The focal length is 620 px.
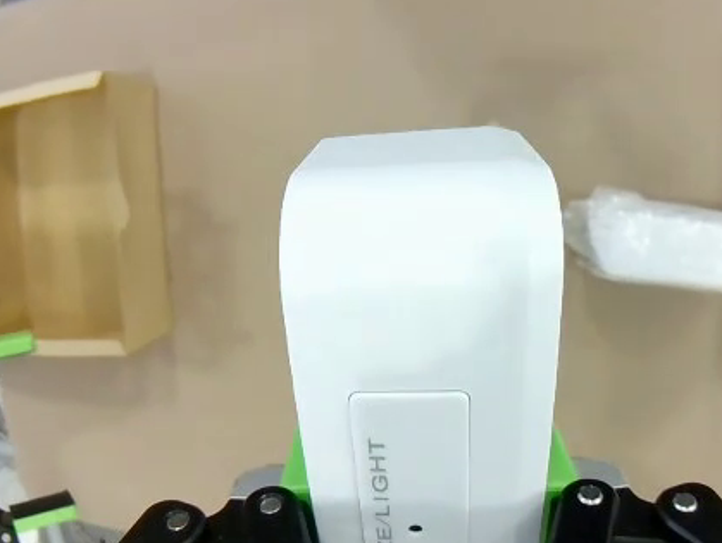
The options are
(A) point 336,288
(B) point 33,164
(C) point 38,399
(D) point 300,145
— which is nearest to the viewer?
(A) point 336,288

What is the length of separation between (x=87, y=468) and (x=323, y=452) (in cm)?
65.2

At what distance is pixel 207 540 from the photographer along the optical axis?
0.337 feet

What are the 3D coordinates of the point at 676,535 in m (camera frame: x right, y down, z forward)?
(0.052, 0.045, 0.091)

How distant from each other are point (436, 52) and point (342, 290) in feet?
1.509

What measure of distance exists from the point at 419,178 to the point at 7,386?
28.52 inches

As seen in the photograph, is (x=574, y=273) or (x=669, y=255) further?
(x=574, y=273)

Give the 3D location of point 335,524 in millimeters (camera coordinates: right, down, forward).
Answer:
(-5, 47, 112)

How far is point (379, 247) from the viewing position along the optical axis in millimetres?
92

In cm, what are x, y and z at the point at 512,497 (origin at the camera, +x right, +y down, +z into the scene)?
(2.7, 4.1, 10.6)

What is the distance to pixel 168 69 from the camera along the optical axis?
558mm

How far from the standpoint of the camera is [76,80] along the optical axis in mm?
482

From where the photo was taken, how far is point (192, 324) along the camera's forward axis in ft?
1.937

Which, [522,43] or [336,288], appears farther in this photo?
[522,43]

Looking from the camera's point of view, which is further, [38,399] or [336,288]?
[38,399]

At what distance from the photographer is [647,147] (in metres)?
0.486

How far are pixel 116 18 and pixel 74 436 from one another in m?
0.448

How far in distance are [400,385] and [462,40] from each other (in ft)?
1.523

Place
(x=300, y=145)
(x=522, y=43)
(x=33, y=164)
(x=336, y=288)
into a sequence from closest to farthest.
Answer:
(x=336, y=288), (x=522, y=43), (x=300, y=145), (x=33, y=164)

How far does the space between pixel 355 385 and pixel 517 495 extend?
3.7cm

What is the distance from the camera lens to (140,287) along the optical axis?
53.4 cm

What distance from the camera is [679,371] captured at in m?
0.508

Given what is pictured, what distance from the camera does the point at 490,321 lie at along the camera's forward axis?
9.3cm
